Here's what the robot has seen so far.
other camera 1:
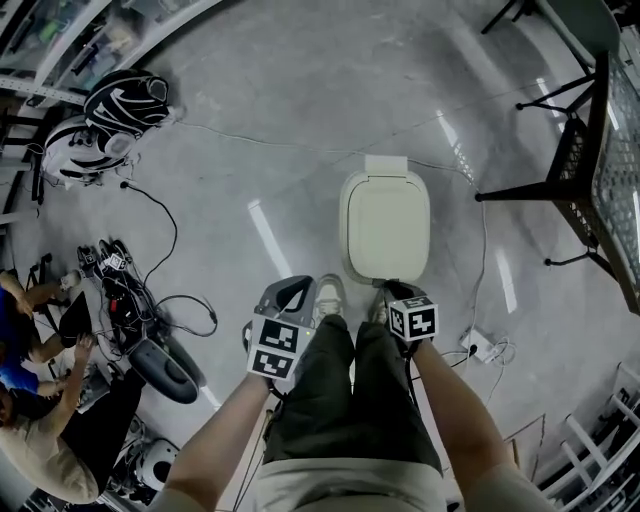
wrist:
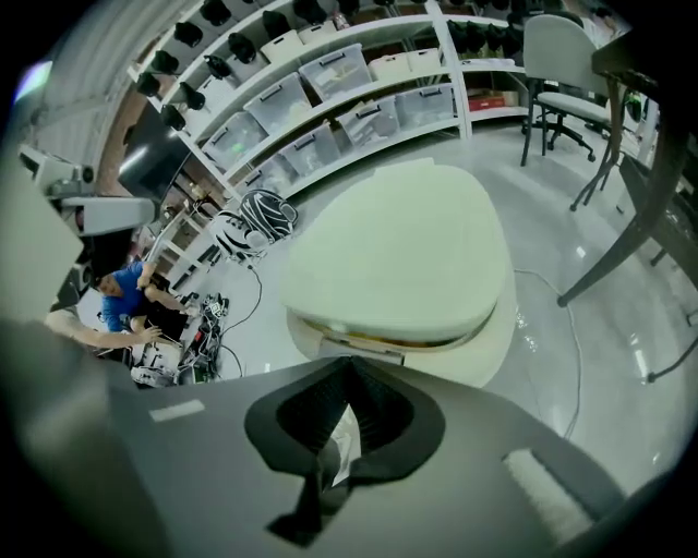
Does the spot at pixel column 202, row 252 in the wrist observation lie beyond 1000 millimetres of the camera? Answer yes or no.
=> yes
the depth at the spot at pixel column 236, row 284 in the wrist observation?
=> 1157 millimetres
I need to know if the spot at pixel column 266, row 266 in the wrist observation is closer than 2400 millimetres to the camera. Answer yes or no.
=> yes
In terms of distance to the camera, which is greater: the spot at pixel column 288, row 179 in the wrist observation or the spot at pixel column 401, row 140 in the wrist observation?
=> the spot at pixel column 288, row 179 in the wrist observation
